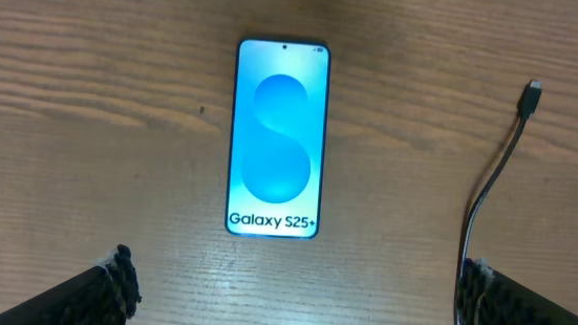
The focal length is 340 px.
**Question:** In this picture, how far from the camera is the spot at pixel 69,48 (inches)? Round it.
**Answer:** 11 in

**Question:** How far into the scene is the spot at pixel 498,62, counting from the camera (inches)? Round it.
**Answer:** 11 in

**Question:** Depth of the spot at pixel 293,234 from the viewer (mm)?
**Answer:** 274 mm

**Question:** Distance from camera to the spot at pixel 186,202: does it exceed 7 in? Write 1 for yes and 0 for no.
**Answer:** 1

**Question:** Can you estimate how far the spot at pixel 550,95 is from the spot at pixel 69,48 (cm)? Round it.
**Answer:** 41 cm

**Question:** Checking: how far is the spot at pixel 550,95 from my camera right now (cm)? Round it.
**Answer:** 29 cm

